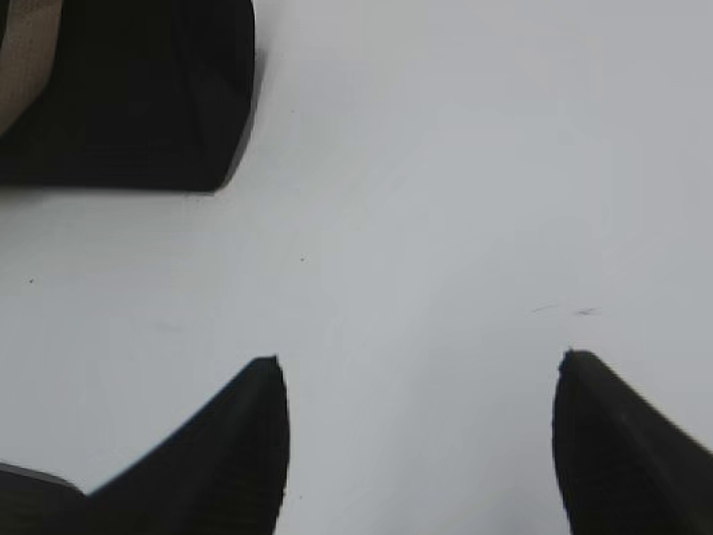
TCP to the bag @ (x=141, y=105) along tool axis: 10.8 in
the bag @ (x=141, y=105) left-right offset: Left: 6.0 in
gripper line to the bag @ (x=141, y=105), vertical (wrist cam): Up: 0.2 in
